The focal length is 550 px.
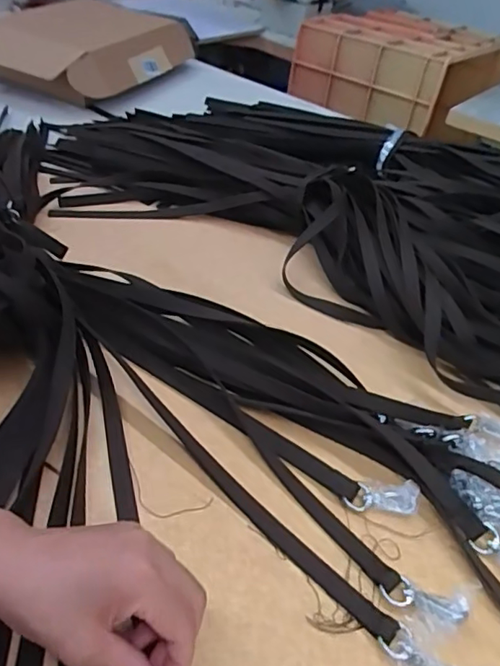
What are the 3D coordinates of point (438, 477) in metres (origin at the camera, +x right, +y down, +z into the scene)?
(0.153, 0.117, 0.461)

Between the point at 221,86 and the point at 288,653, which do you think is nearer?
the point at 288,653

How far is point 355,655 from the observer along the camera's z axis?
370 mm

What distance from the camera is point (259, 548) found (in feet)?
1.356

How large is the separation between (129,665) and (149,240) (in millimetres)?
514

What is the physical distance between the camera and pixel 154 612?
301 mm

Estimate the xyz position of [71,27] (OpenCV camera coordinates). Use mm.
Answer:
(-338, -580, 994)

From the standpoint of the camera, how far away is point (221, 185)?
0.755 metres

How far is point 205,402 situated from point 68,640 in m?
0.247

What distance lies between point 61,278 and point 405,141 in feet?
1.907

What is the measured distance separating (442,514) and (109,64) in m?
0.908

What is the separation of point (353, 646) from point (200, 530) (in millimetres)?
126

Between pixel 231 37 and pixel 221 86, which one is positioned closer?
pixel 221 86

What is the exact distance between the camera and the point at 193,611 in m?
0.330

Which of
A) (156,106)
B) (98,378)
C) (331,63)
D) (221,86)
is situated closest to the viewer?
(98,378)

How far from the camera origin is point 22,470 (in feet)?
1.366

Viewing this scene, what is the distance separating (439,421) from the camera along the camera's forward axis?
494 mm

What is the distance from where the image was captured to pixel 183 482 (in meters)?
0.446

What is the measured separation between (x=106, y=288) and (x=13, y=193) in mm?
189

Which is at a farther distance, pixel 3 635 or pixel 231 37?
pixel 231 37

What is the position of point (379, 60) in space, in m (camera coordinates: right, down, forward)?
(0.332, -0.695, 1.373)

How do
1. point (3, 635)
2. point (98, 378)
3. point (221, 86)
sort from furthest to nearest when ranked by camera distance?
point (221, 86), point (98, 378), point (3, 635)

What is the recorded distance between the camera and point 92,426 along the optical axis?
474 millimetres
